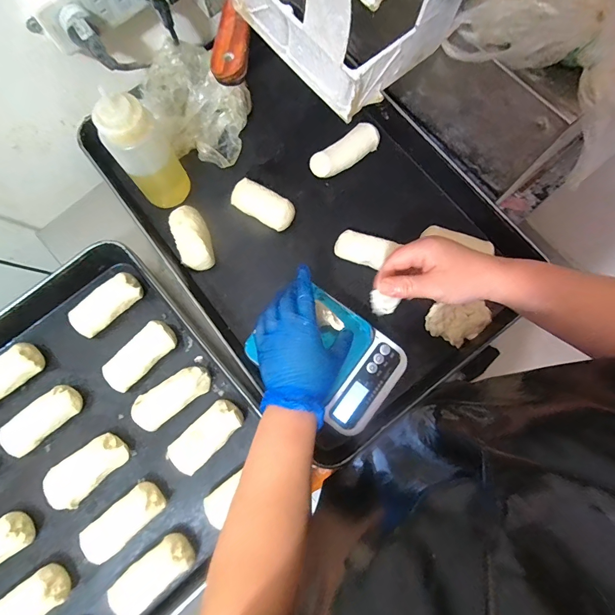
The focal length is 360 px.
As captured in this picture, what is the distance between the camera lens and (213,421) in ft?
1.408

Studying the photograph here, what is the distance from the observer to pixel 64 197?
0.605 meters

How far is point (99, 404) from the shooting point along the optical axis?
0.473 metres

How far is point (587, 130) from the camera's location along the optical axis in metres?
0.382

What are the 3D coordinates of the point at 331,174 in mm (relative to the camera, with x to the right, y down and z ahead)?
(36, -197, 543)

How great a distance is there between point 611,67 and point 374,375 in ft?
1.301

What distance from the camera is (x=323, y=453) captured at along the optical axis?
0.465m

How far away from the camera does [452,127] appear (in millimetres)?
487

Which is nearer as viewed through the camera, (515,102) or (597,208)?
(515,102)

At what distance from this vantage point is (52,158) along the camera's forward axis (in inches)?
21.80

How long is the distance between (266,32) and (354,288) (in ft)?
1.001

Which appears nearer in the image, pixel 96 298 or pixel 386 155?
pixel 96 298

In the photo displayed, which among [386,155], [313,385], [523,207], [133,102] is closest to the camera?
[313,385]

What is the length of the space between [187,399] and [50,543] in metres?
0.224

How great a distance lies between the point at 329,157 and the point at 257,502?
0.448 metres

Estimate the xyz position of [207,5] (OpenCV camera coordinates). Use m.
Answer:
(-0.108, -0.326, 0.394)

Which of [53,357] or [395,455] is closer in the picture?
[395,455]

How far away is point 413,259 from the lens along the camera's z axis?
369mm

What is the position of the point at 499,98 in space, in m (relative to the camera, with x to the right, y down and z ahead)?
(0.213, -0.232, 0.405)

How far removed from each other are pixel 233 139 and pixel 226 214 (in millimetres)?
123

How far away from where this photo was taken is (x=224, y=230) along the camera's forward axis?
1.788 ft

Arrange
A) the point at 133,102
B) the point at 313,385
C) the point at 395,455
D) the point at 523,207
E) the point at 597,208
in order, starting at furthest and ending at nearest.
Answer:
the point at 597,208, the point at 523,207, the point at 133,102, the point at 313,385, the point at 395,455

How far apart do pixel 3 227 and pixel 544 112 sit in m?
0.755
